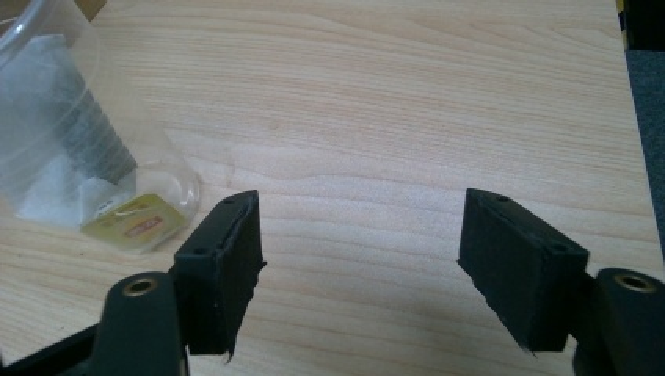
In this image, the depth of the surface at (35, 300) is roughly 142 mm.
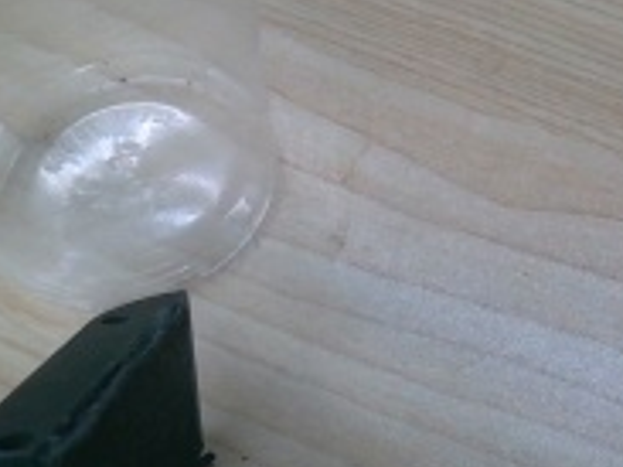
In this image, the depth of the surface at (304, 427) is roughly 103 mm.
